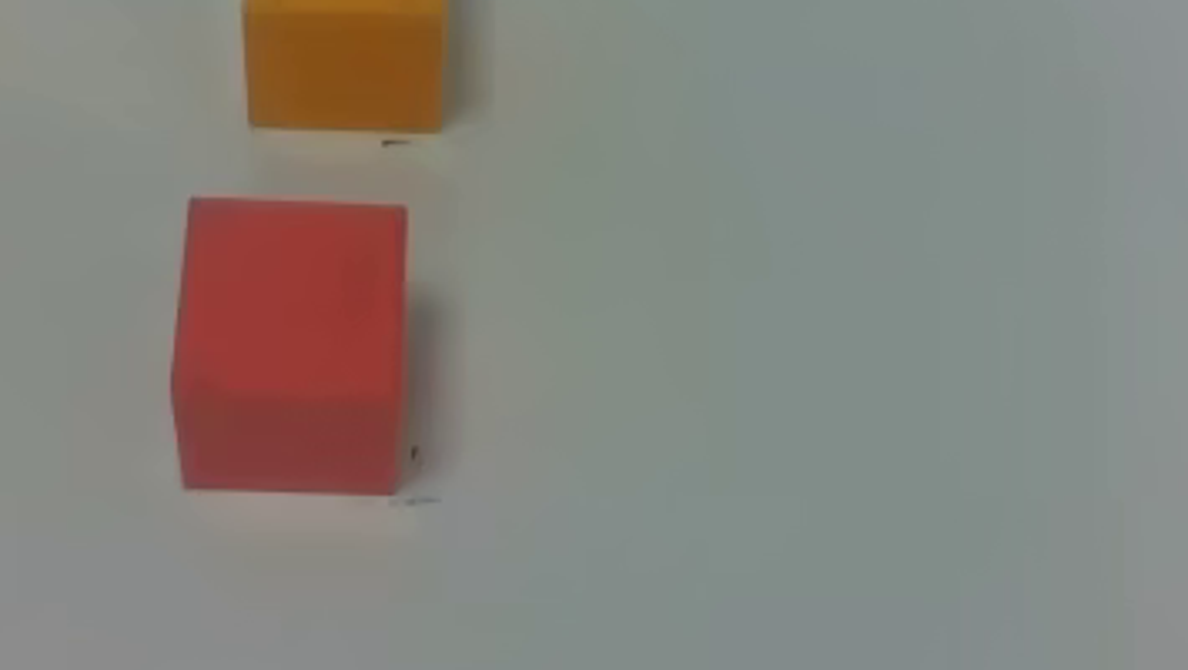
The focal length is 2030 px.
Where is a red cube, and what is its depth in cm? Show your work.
Location: (289, 326)
Edges: (284, 487), (295, 202)
Span in pixels = √((295 - 284)² + (487 - 202)²) = 285 px
True span ≈ 5.4 cm
Distance from the camera = focal length · true span / span in pixels = 2030 · 5.4 / 285 = 38.5 cm
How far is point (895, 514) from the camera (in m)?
0.398
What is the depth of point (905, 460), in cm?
40.6
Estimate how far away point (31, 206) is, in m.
0.426
